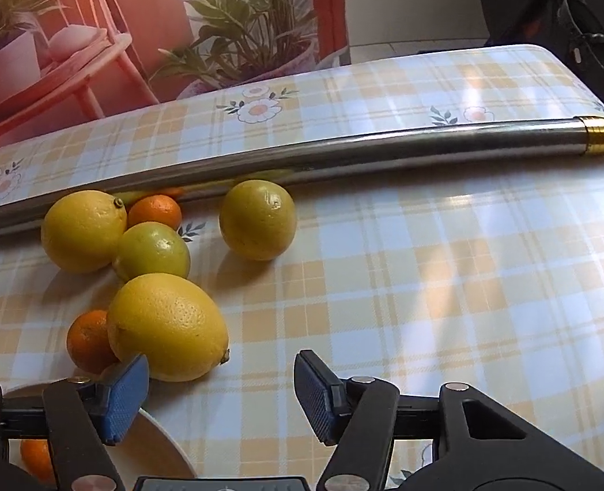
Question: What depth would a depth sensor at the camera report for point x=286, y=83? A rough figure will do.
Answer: approximately 15 inches

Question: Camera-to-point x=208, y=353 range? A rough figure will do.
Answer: approximately 8 inches

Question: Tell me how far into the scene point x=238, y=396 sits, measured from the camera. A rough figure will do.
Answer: approximately 8 inches

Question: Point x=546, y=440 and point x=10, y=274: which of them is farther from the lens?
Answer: point x=10, y=274

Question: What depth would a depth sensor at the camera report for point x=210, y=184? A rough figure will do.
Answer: approximately 11 inches

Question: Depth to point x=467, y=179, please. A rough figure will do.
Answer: approximately 11 inches

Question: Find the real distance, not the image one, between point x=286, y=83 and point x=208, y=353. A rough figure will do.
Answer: approximately 11 inches

